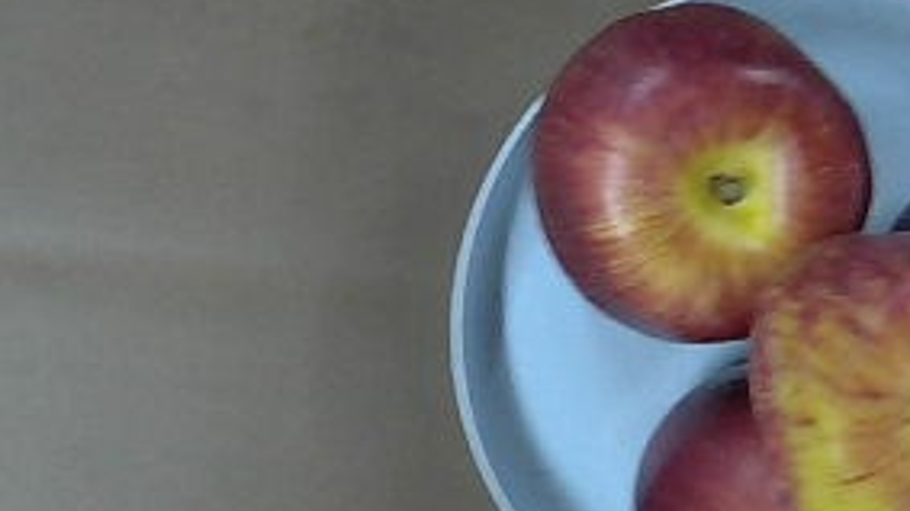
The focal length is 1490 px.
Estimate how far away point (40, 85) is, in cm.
38.9
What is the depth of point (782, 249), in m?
0.326
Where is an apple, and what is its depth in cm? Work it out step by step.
Location: (702, 149)
Edge pixels: (569, 279), (805, 56)
Apparent size = √((805 - 569)² + (279 - 56)²) = 325 px
Real size ≈ 7.1 cm
Depth = focal length × real size / apparent size = 1490 × 7.1 / 325 = 32.6 cm
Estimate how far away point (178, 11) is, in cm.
38.7
